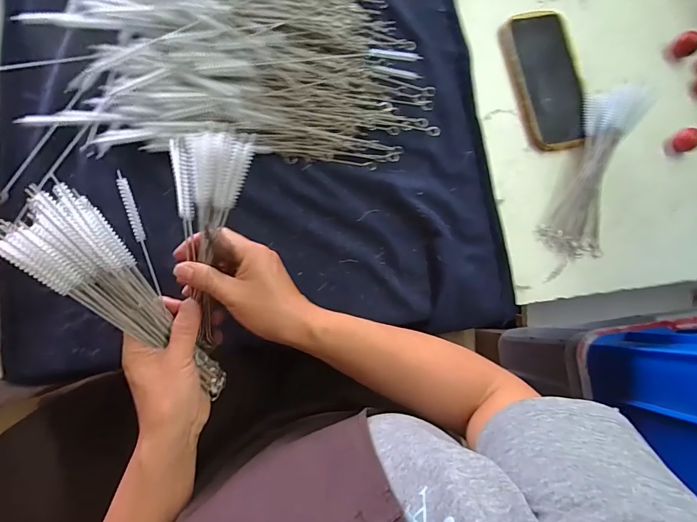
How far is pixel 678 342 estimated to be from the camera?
1.501 ft

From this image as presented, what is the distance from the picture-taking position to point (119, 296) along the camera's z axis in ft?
1.083

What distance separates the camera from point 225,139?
0.307 m

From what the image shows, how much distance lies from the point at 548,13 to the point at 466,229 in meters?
0.283

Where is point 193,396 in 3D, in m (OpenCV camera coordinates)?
(-0.128, 0.112, 0.335)

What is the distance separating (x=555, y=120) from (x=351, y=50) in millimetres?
249

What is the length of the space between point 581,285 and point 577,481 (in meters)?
0.289

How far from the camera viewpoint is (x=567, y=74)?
480 mm

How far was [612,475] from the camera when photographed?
0.231 metres

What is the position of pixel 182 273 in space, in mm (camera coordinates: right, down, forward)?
(-135, 11, 330)

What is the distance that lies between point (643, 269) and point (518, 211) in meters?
0.172

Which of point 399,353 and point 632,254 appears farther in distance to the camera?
point 632,254

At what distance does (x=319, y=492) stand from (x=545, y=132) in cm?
44.5

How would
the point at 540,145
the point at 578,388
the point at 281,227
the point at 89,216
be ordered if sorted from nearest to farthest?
the point at 89,216
the point at 281,227
the point at 540,145
the point at 578,388

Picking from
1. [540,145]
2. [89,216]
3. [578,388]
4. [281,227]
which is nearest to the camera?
[89,216]

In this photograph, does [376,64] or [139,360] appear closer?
[139,360]

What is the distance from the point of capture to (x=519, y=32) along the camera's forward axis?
1.583 ft

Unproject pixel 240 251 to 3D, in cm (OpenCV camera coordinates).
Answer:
(-8.8, -0.8, 33.3)

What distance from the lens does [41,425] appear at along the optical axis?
18.38 inches

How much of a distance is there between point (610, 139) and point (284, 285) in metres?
0.384

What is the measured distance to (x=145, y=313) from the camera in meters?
0.341

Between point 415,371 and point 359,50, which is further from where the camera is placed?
point 359,50

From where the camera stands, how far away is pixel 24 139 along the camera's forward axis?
0.397m
